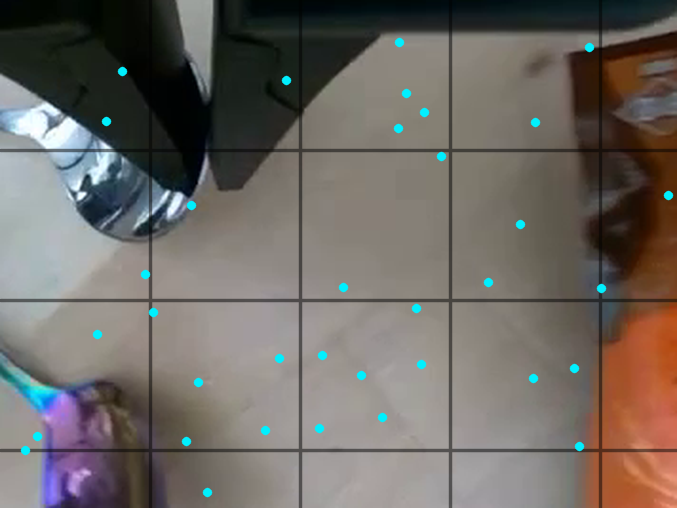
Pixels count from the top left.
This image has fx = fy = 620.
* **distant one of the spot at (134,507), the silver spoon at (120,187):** The silver spoon at (120,187).
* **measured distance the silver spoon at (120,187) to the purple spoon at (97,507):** 67 millimetres.
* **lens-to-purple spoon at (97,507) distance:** 103 millimetres.
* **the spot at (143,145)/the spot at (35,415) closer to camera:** The spot at (143,145).
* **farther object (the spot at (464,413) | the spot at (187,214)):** The spot at (187,214).
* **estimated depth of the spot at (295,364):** 118 millimetres.
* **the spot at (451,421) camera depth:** 108 millimetres.
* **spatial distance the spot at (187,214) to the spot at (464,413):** 69 millimetres.
